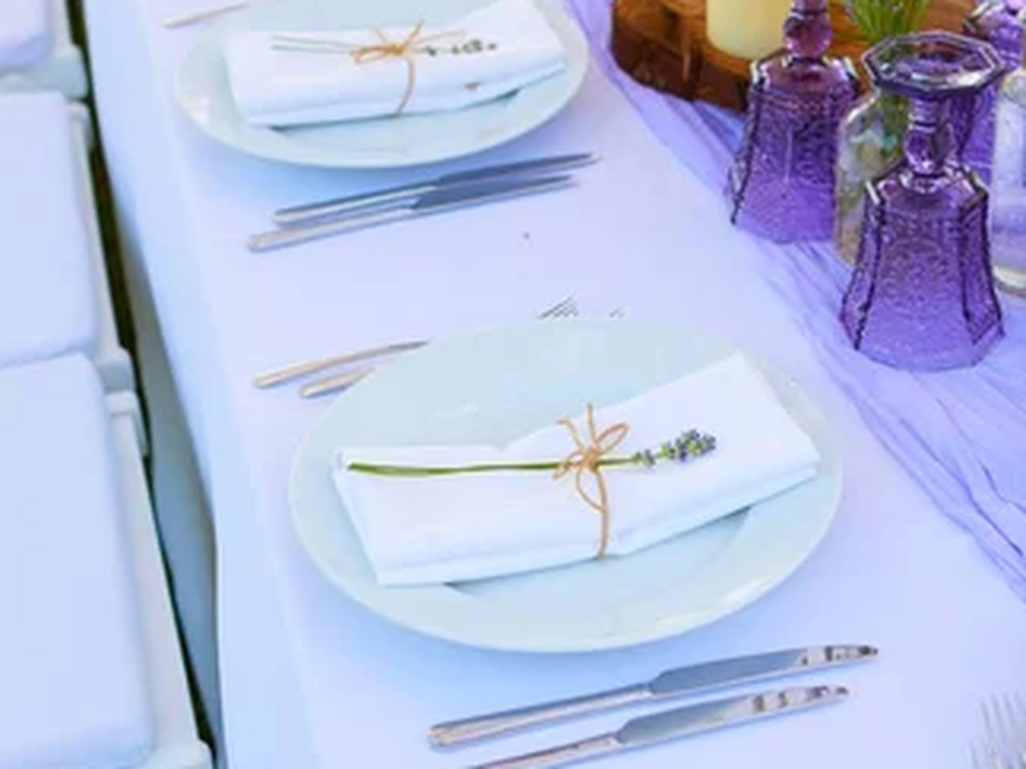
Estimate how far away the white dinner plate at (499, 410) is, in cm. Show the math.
Edge pixels: (287, 486), (841, 482)
Physical size across the line of sight ≈ 25.7 cm
Size in the image = sqrt((841 - 287)^2 + (486 - 482)^2) = 554 px
Focal length ≈ 2030 px
Depth = focal length * physical size / size in the image = 2030 * 25.7 / 554 = 94.2 cm
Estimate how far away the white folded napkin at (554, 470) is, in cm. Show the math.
Edge pixels: (356, 537), (804, 430)
Physical size across the line of sight ≈ 21.2 cm
Size in the image = sqrt((804 - 356)^2 + (537 - 430)^2) = 461 px
Depth = focal length * physical size / size in the image = 2030 * 21.2 / 461 = 93.4 cm
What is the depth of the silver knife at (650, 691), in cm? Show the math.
Edge pixels: (426, 736), (870, 645)
Physical size across the line of sight ≈ 19.3 cm
Size in the image = sqrt((870 - 426)^2 + (736 - 645)^2) = 453 px
Depth = focal length * physical size / size in the image = 2030 * 19.3 / 453 = 86.5 cm
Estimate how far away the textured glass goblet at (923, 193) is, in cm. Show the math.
Edge pixels: (923, 33), (921, 371)
Physical size across the line of sight ≈ 17.5 cm
Size in the image = sqrt((923 - 921)^2 + (371 - 33)^2) = 338 px
Depth = focal length * physical size / size in the image = 2030 * 17.5 / 338 = 105.1 cm
